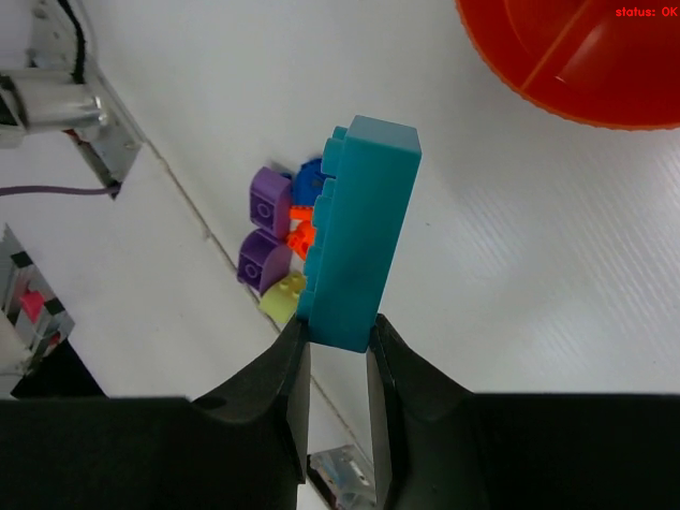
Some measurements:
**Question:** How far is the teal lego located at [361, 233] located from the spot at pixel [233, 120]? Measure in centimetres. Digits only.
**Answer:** 31.7

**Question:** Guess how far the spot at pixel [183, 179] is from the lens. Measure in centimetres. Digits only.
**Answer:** 46.4

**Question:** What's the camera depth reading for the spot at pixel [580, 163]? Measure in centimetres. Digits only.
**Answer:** 24.7

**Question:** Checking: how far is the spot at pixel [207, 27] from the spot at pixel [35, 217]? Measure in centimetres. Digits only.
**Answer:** 55.3

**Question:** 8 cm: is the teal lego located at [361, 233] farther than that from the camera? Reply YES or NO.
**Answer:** YES

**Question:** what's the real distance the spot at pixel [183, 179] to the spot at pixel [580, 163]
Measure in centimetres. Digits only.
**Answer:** 38.2

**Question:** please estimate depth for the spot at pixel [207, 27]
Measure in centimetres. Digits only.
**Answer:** 36.6

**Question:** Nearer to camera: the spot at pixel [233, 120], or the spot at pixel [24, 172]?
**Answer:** spot at pixel [233, 120]

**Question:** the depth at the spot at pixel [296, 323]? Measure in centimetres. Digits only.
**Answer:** 12.8

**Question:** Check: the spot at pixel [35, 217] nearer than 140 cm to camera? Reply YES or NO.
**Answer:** YES

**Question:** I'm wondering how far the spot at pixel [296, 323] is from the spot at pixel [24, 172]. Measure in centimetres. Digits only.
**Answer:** 75.2

